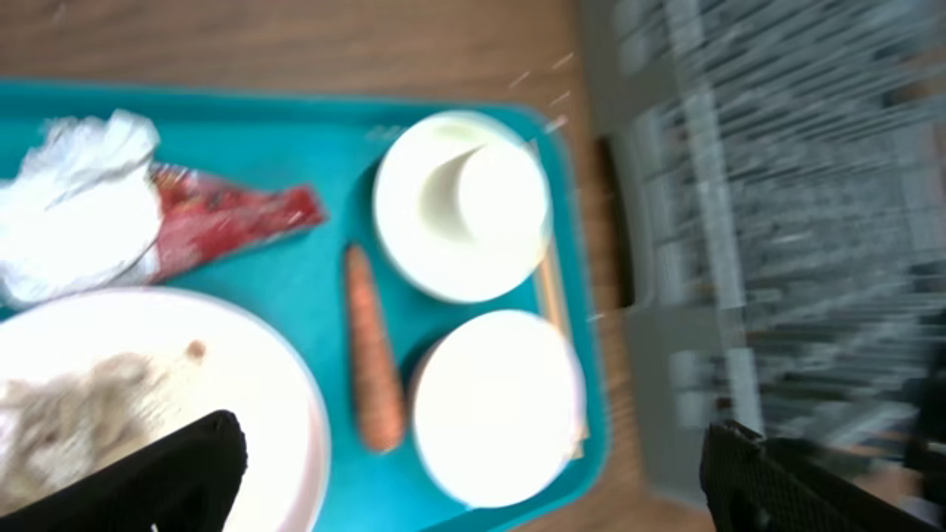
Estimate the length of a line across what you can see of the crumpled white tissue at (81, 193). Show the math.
Actual span ≈ 8.1 cm
Endpoints: (81, 120), (81, 290)
Span in pixels = 290 − 120 = 170 px
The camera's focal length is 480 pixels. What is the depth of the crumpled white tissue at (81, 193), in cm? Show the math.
Depth = focal length × actual span / span in pixels = 480 × 8.1 / 170 = 22.9 cm
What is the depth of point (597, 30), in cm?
40.9
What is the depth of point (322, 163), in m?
0.312
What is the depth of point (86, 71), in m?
0.259
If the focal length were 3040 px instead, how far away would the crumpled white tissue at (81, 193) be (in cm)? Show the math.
Depth = focal length × actual span / span in pixels = 3040 × 8.1 / 170 = 144.8 cm
